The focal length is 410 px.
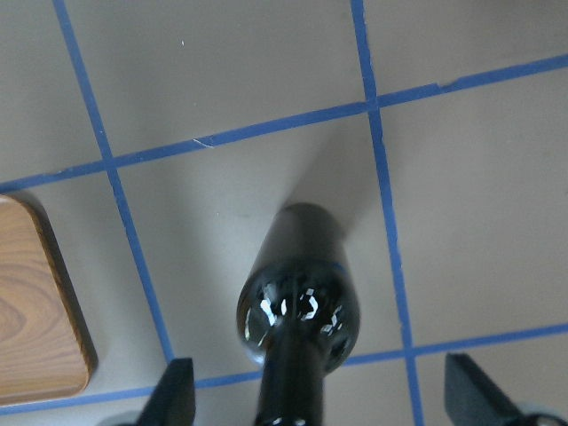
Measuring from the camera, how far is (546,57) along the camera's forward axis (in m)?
0.33

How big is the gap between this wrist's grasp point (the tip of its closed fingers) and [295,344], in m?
0.03

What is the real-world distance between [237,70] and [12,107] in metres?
0.21

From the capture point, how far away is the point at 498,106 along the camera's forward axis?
341 mm

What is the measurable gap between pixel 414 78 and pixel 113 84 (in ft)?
0.85

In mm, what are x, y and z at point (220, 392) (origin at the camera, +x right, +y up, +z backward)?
(-72, -192, -432)

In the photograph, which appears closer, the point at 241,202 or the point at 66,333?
the point at 241,202

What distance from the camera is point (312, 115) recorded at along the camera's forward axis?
35.3 cm

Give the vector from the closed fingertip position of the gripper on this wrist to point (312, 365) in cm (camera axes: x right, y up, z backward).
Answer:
(0.0, -0.8, -2.0)

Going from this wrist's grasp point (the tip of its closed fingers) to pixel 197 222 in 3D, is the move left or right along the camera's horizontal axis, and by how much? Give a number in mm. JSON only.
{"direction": "left", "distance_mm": 97}

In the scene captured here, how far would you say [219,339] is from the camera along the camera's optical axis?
41.6 centimetres

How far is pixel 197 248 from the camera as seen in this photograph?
1.287 feet

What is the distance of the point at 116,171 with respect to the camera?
378 millimetres

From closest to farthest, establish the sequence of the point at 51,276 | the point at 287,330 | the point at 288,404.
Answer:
the point at 288,404 < the point at 287,330 < the point at 51,276

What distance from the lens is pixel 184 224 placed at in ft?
1.27

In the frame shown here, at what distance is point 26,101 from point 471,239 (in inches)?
16.56

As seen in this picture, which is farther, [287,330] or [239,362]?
[239,362]

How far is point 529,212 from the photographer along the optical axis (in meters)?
0.36

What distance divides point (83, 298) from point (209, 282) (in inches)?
5.22

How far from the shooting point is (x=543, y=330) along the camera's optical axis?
0.39 m

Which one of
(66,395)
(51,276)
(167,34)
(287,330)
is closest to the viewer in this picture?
(287,330)

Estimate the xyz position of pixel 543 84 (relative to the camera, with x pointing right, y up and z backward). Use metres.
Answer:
(0.209, 0.103, -0.335)

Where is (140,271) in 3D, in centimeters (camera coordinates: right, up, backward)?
(-14.6, -6.0, -40.2)

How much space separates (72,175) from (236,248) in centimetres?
16.7

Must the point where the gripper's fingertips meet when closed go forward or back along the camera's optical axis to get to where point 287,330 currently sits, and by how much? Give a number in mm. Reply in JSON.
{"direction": "forward", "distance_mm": 44}

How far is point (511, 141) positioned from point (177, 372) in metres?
0.33

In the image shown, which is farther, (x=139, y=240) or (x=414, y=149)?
(x=139, y=240)
